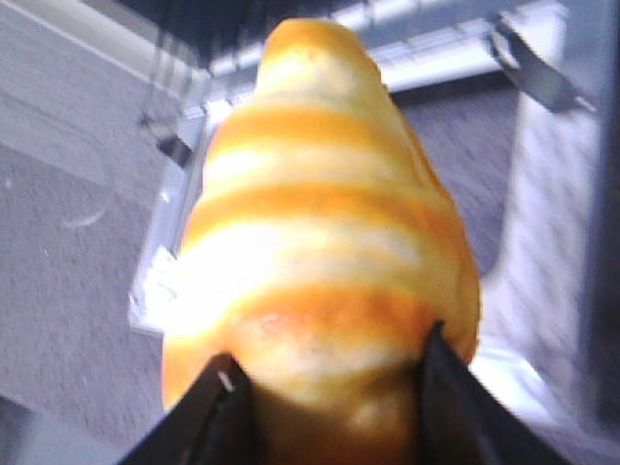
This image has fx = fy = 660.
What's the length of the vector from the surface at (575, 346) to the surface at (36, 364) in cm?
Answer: around 48.3 cm
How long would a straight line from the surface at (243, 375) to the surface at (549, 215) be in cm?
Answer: around 14.9 cm
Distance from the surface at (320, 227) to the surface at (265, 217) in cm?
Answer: around 1.0 cm
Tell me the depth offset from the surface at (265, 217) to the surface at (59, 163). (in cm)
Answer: around 57.9 cm
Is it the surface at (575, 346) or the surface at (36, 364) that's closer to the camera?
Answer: the surface at (575, 346)
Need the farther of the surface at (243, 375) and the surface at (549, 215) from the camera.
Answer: the surface at (549, 215)
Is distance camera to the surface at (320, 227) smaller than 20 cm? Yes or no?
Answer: yes
